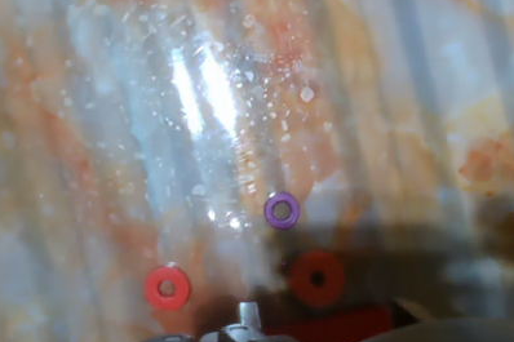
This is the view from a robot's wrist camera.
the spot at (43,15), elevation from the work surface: 0.0 cm
